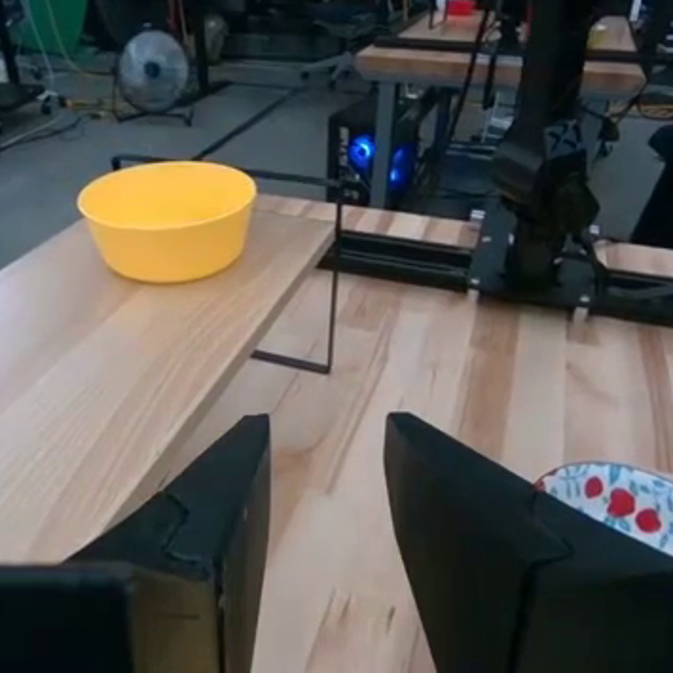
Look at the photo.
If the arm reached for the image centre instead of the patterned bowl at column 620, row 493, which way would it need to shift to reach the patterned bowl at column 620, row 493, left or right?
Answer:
Right.
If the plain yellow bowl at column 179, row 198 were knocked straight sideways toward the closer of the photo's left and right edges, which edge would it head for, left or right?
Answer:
Left.
